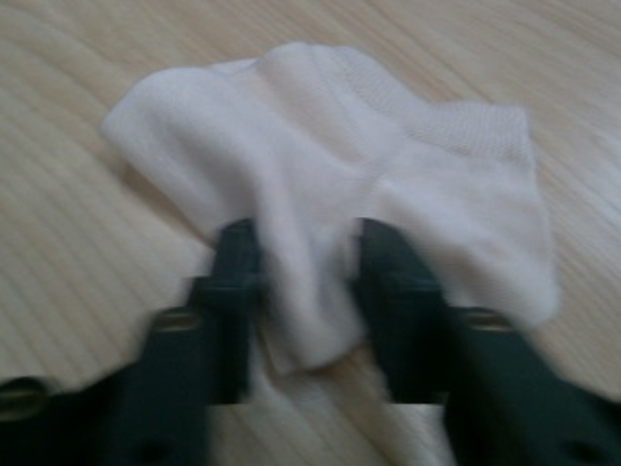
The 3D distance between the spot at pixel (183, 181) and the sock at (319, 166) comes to 0.032 meters.
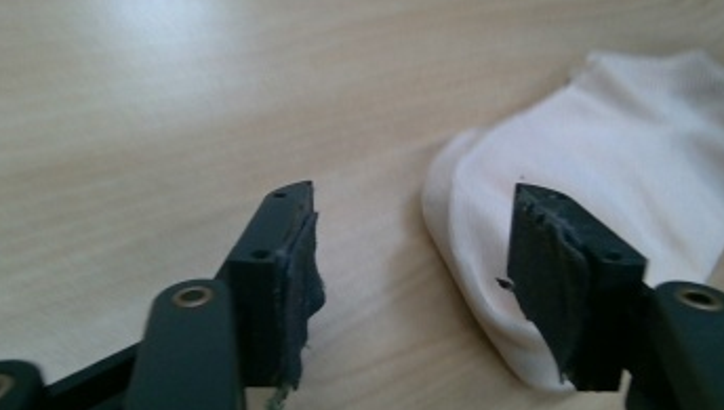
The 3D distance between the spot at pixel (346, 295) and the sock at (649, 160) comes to 0.145 meters.
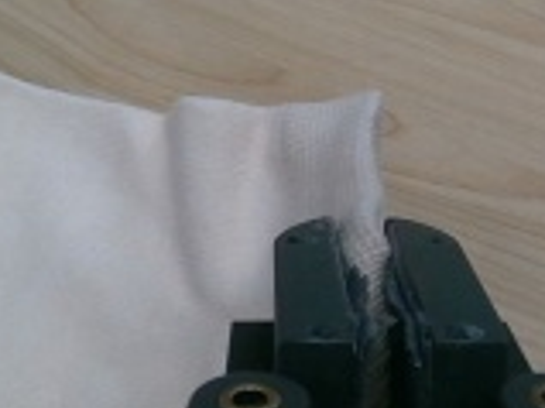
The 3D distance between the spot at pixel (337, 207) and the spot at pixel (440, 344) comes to 0.035 meters.
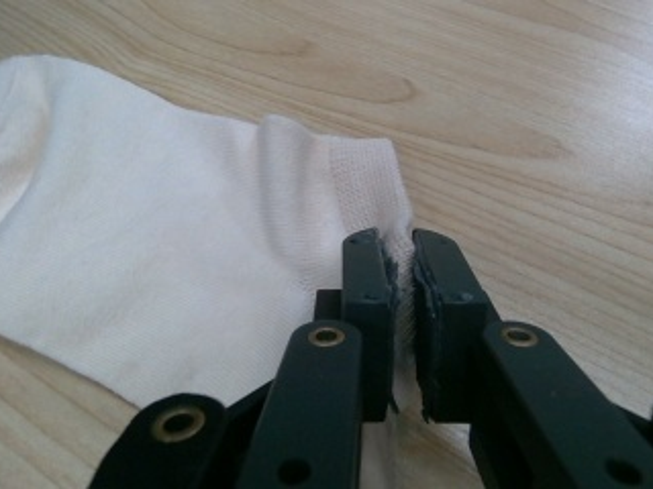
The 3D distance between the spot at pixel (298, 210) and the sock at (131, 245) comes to 0.038 meters.
